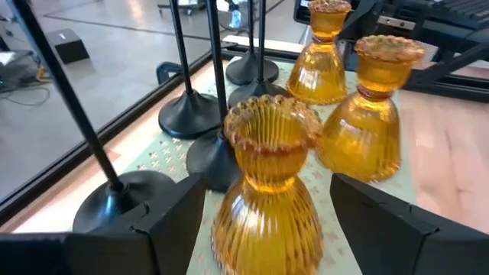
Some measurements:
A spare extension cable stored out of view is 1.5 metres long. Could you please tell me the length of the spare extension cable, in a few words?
1.5 metres
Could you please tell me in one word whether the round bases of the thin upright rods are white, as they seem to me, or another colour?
Black
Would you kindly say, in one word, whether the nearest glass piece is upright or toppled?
Upright
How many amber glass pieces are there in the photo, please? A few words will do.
Three glass pieces
